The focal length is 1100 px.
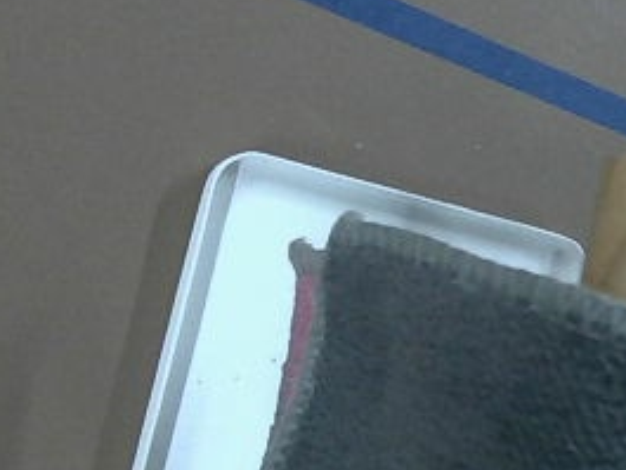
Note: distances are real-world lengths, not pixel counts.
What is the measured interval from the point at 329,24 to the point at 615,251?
0.141 m

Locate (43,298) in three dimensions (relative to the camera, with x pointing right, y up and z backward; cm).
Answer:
(-6.0, -1.4, -25.8)

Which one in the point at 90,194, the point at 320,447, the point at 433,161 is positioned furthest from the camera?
the point at 433,161

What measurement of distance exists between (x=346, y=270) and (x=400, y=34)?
0.117 metres

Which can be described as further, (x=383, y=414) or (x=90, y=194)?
(x=90, y=194)

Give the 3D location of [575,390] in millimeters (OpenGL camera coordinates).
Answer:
(35, -21, -146)

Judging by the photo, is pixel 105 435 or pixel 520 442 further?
pixel 105 435

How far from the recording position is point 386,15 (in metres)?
0.282

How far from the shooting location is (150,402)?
26.4cm

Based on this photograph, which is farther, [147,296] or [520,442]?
[147,296]

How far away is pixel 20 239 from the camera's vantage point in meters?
0.257

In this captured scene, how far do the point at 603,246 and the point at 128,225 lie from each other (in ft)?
0.450

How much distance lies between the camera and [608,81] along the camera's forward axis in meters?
0.304

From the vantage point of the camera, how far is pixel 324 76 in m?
0.278

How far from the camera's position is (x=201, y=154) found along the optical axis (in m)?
0.269

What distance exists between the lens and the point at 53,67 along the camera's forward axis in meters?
0.258

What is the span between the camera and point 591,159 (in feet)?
0.995

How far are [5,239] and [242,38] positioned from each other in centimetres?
7.2

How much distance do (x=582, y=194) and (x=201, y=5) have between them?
116mm

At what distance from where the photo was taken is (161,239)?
0.874 feet

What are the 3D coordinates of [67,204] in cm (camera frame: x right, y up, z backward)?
(-5.5, 0.7, -25.9)

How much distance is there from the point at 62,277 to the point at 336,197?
2.63 inches

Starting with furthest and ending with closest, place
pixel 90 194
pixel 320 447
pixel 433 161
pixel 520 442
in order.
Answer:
pixel 433 161 → pixel 90 194 → pixel 320 447 → pixel 520 442
